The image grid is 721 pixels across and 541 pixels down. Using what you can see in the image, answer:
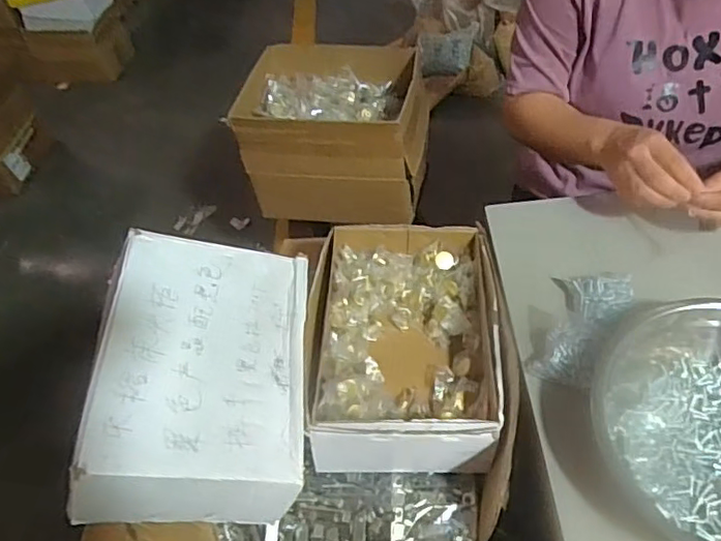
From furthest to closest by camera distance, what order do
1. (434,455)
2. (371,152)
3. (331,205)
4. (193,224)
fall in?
(193,224) → (331,205) → (371,152) → (434,455)

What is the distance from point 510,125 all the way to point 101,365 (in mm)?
629

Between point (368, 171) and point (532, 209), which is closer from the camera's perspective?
point (532, 209)

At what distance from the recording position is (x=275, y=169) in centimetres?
110.0

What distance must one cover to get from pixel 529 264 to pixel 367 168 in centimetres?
44.9

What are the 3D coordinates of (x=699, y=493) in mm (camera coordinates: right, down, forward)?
(296, 195, 504)

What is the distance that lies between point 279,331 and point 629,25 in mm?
577

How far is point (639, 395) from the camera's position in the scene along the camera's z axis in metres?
0.564

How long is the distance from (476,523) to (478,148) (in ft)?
5.650

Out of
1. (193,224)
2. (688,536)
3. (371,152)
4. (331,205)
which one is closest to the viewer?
(688,536)

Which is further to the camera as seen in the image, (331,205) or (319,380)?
(331,205)

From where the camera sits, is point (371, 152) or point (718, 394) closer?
point (718, 394)

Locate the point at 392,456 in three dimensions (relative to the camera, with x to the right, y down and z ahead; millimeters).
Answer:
(37, 203, 664)

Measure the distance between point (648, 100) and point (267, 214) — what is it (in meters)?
0.696

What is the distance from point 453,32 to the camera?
209.8cm

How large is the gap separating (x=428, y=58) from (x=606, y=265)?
5.288 feet

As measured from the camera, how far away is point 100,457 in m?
0.521

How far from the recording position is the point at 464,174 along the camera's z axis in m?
2.209

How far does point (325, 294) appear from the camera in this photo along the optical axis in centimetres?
71.9

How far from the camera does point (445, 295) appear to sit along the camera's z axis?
0.766 meters

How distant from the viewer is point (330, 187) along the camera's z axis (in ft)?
3.702

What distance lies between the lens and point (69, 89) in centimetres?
215.2

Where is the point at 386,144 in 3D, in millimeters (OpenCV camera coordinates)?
(46, -214, 1018)
